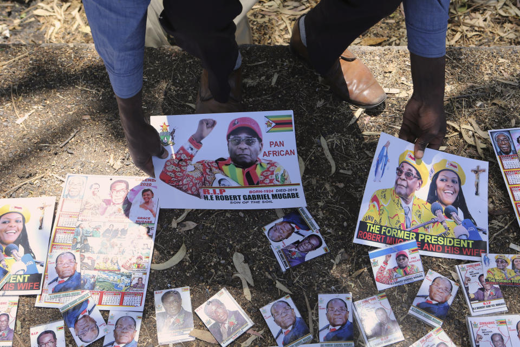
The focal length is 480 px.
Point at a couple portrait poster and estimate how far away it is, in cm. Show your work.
Pixel: (425, 201)
Edges: (366, 182), (487, 222)
Size in the image = sqrt((487 - 366)^2 + (222 - 182)^2) = 127 px
Actual size: about 26.6 cm
Distance from the camera = focal length * actual size / size in the image = 480 * 26.6 / 127 = 100.5 cm
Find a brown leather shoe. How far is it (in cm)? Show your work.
Pixel: (345, 75)
Edges: (291, 36), (381, 102)
Size in the image = sqrt((381 - 291)^2 + (102 - 36)^2) = 112 px
Actual size: about 25.4 cm
Distance from the camera = focal length * actual size / size in the image = 480 * 25.4 / 112 = 108.9 cm
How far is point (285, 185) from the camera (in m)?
1.018
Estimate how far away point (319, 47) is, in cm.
100.4
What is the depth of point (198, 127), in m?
1.028
